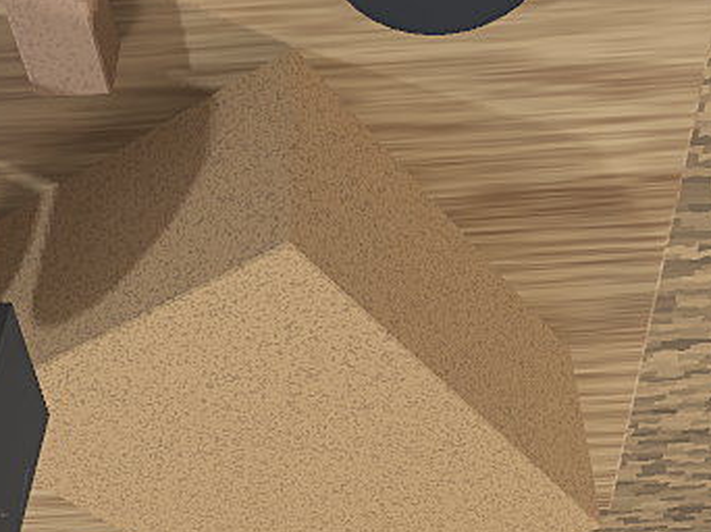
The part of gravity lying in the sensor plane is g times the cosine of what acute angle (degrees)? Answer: 42
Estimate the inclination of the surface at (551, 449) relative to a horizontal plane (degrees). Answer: 90
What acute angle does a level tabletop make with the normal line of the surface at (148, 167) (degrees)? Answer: 0
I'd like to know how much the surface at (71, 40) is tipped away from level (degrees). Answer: 0
